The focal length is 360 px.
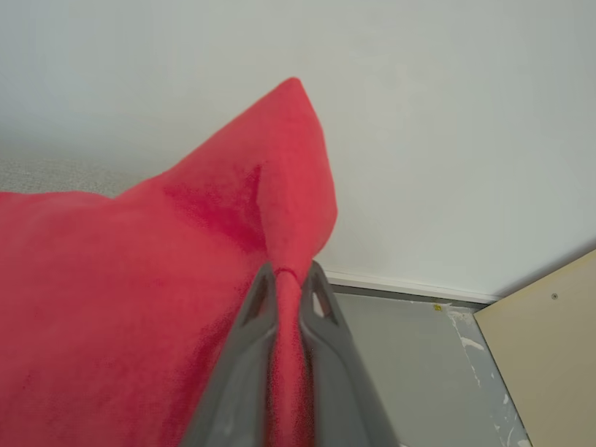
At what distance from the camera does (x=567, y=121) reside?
487 mm

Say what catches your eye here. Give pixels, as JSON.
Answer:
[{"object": "grey floor", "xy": [418, 380]}, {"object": "garment", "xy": [53, 322]}]

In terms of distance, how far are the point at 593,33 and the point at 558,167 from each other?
202mm

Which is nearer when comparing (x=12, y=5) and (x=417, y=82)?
(x=12, y=5)

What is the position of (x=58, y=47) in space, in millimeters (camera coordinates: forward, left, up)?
(334, 213, 156)

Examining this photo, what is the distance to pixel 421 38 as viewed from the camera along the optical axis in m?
0.382

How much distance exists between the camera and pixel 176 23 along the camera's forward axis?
33.7 centimetres

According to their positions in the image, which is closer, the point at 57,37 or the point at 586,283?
the point at 57,37

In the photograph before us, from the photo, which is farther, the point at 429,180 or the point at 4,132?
the point at 429,180

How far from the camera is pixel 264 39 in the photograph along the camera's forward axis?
360mm

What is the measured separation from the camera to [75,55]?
0.341 m

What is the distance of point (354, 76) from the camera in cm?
39.9

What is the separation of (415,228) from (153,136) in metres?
0.413

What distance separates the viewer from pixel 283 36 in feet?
1.181

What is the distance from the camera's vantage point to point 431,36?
0.382m

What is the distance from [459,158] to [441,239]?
178 millimetres

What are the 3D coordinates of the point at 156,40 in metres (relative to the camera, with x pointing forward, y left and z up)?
(0.344, 0.128, 0.165)

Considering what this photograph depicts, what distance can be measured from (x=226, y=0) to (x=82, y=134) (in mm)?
205
